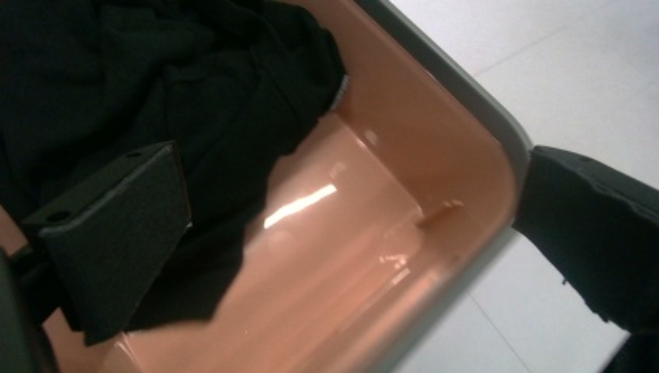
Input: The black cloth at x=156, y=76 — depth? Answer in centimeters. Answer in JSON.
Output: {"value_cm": 16.7}
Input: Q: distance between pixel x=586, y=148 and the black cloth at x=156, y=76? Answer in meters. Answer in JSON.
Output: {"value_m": 0.314}
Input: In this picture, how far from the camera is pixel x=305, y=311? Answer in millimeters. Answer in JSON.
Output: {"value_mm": 178}
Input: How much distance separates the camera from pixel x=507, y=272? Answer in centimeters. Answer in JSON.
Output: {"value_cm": 21.2}
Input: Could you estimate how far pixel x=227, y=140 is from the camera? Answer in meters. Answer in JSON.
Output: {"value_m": 0.158}
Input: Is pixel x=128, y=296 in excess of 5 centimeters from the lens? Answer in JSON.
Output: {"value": true}
